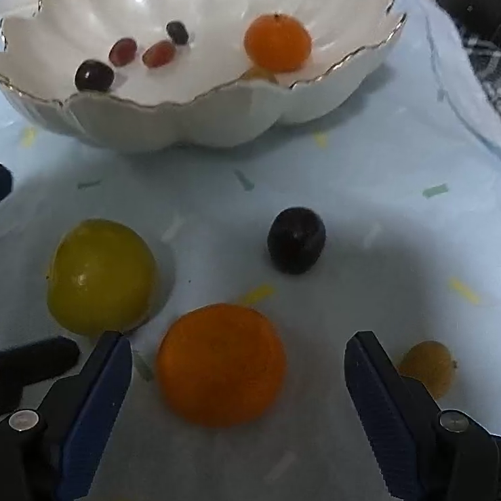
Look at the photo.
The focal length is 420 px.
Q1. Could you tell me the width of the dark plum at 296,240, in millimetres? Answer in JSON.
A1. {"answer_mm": 25}

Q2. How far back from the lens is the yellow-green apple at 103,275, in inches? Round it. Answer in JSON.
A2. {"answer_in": 6}

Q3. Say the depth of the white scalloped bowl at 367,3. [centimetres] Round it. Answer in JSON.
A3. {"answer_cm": 26}

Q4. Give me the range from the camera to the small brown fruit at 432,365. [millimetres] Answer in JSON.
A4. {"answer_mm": 136}

